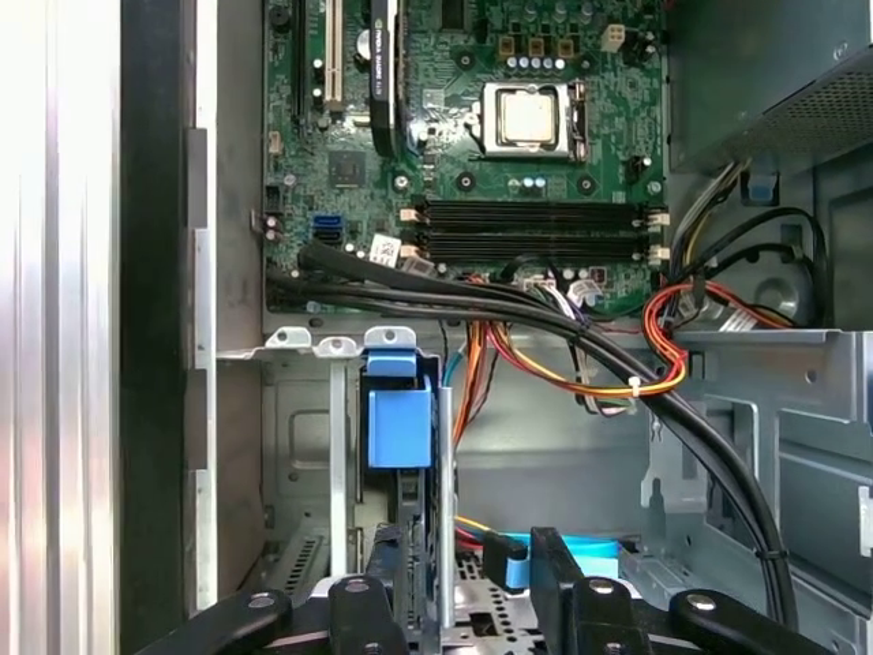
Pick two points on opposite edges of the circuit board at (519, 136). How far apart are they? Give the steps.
Real size ≈ 24.5 cm
Endpoints: (265, 136), (662, 136)
Size in the image = 662 − 265 = 397 px
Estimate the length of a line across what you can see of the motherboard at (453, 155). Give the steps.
Real size ≈ 24.5 cm
Endpoints: (265, 155), (662, 155)
Size in the image = 662 − 265 = 397 px
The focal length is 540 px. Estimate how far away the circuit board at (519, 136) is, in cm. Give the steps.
Distance = focal length × real size / size in the image = 540 × 24.5 / 397 = 33.3 cm
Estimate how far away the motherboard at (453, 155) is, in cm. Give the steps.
Distance = focal length × real size / size in the image = 540 × 24.5 / 397 = 33.3 cm
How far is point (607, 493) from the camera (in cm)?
35.0
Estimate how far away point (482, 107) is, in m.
0.326
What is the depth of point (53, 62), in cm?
33.1
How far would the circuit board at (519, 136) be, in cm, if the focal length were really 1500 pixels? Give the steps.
Distance = focal length × real size / size in the image = 1500 × 24.5 / 397 = 92.6 cm
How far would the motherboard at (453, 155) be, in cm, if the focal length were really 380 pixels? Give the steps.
Distance = focal length × real size / size in the image = 380 × 24.5 / 397 = 23.5 cm
